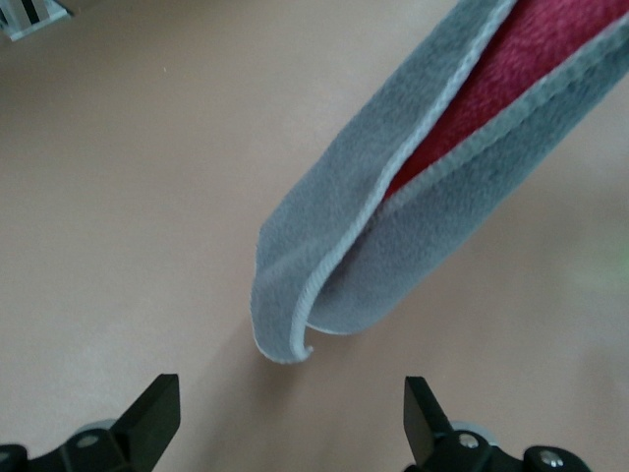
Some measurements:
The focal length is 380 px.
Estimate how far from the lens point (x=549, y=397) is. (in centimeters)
46.5 cm
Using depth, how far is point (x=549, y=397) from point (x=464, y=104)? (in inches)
18.9 in
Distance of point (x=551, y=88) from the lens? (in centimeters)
10.0 cm
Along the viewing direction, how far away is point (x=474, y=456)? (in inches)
3.8 in
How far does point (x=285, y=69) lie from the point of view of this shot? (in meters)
0.532 m
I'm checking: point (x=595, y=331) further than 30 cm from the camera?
Yes
